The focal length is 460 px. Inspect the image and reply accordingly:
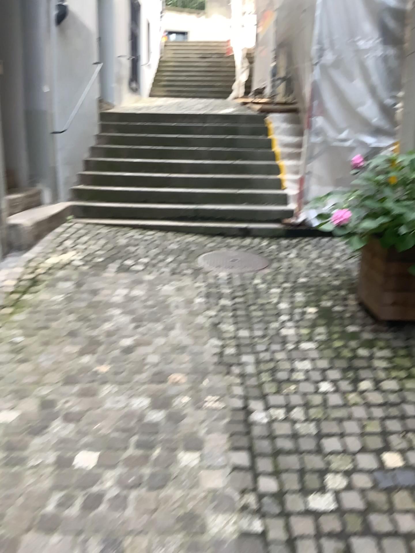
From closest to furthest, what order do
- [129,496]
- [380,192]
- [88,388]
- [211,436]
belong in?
1. [129,496]
2. [211,436]
3. [88,388]
4. [380,192]

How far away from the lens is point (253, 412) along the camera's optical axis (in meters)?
2.29

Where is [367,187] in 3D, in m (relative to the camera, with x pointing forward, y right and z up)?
(2.76, 0.96, 0.49)

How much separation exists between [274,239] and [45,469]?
3498mm

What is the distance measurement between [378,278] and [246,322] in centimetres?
94

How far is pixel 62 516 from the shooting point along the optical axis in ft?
5.45

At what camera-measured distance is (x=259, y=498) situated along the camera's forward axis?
1786mm

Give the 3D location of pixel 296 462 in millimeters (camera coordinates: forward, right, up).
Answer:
(1959, 379, -813)

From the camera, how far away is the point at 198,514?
1.69m

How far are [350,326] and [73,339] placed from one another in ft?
5.85

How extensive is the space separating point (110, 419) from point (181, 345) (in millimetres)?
777

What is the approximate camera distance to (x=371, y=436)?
6.74 ft

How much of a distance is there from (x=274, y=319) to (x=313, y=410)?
1026 mm

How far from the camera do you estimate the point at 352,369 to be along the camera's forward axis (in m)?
2.56

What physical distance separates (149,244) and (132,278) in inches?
33.9

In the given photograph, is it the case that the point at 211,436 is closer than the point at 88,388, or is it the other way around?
the point at 211,436

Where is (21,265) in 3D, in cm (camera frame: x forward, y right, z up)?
(387, -155, 4)

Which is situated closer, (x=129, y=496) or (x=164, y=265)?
(x=129, y=496)

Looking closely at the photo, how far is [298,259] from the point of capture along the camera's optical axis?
433 cm

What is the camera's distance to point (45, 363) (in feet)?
8.63

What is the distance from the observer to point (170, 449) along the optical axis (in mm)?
2014

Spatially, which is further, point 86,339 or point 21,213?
point 21,213

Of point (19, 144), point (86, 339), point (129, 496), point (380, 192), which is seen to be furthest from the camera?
point (19, 144)
